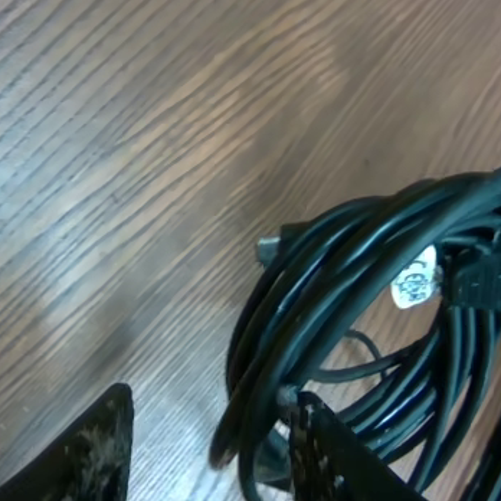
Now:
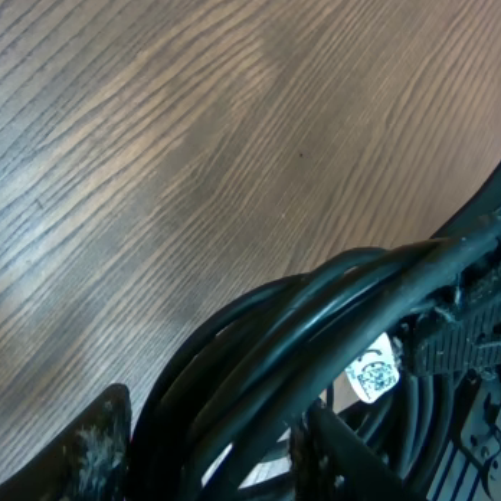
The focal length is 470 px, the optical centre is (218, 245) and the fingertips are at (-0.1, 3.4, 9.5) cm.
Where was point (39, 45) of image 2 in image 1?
[122, 45]
